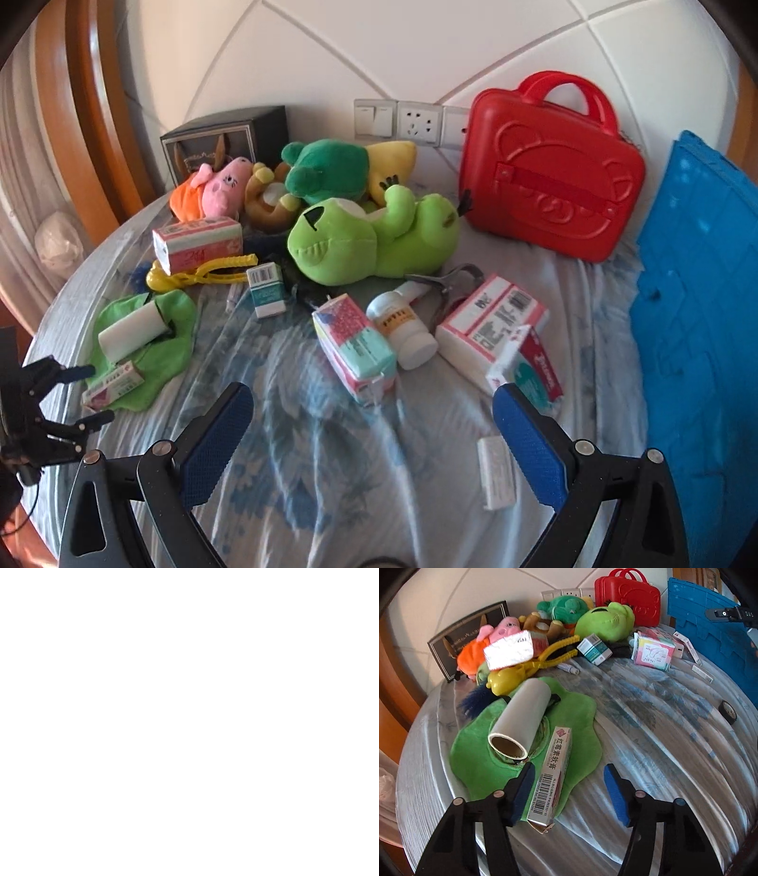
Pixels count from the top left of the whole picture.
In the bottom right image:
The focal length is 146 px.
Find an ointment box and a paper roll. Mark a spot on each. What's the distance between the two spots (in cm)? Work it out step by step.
Ointment box: pixel (552, 776), depth ~ 11.8 cm
Paper roll: pixel (521, 720), depth ~ 14.5 cm
Difference in the image plane ~ 6.1 cm
Depth difference = 14.5 - 11.8 = 2.7 cm
Distance = sqrt(difference in the image plane**2 + depth difference**2) = sqrt(6.1**2 + 2.7**2) = 6.7 cm
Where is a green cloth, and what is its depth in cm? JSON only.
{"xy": [481, 764], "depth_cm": 15.6}
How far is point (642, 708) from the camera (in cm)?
19.5
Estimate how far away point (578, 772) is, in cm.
14.9
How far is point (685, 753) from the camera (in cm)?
14.3
